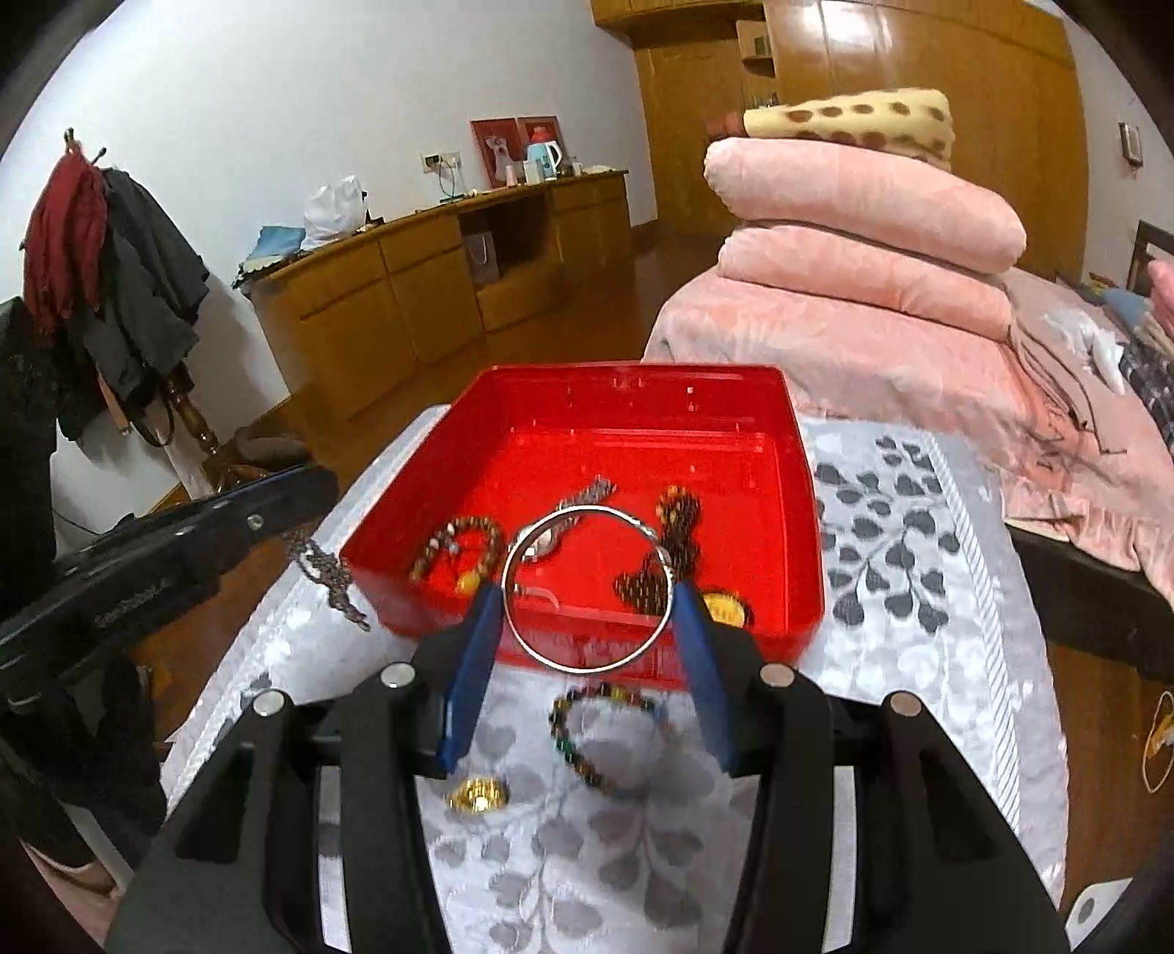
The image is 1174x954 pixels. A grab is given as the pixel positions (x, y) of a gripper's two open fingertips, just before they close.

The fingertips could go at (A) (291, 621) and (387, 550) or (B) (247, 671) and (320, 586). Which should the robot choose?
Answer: A

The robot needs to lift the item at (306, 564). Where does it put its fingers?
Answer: [[299, 632], [374, 544]]

